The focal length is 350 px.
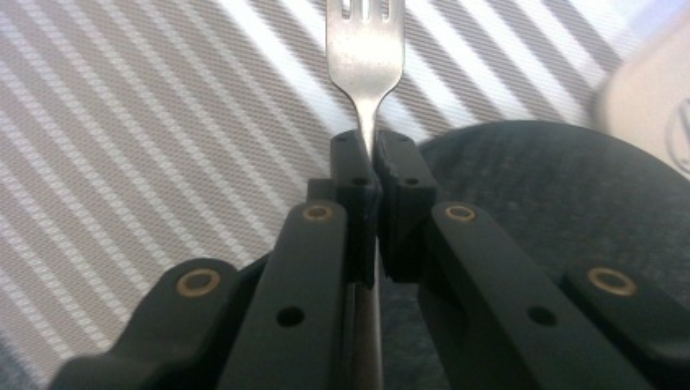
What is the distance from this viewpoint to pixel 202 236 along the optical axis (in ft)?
0.490

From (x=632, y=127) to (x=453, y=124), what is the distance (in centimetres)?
8.6

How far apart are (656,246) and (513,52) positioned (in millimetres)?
105

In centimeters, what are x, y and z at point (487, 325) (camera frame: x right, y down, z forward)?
(2.3, 2.1, 5.6)

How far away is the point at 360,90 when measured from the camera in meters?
0.123

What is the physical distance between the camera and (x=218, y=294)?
0.061 m

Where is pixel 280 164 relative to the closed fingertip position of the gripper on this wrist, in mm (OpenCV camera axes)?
(-33, -9, 48)

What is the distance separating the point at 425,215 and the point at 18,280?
0.538 feet

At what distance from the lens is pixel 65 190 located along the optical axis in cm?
14.7

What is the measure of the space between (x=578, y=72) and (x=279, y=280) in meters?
0.181

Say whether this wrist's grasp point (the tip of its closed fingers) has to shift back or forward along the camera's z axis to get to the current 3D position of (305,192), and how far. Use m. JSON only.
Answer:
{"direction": "forward", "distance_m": 0.047}

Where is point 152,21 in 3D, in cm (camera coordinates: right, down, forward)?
(-8.7, -7.8, 15.8)

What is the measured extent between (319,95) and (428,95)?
0.050 metres

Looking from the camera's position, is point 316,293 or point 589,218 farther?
point 589,218

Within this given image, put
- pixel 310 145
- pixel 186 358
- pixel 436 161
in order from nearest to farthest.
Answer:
1. pixel 186 358
2. pixel 436 161
3. pixel 310 145

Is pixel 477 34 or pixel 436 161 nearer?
pixel 436 161

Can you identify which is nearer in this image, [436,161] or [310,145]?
[436,161]

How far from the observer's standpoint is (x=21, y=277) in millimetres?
142

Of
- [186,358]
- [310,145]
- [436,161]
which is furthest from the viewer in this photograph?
[310,145]

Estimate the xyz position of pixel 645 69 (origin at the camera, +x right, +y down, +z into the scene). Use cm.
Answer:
(14.6, -6.1, 17.0)

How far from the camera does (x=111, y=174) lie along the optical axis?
0.490 ft

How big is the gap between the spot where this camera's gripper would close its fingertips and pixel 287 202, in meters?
0.056

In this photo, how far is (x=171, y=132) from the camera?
15.3 centimetres

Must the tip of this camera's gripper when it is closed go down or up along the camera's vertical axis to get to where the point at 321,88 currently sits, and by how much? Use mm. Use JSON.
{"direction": "up", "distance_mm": 44}

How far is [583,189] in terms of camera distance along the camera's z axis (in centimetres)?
14.5

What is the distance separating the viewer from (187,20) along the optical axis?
159mm

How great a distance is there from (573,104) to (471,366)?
0.511ft
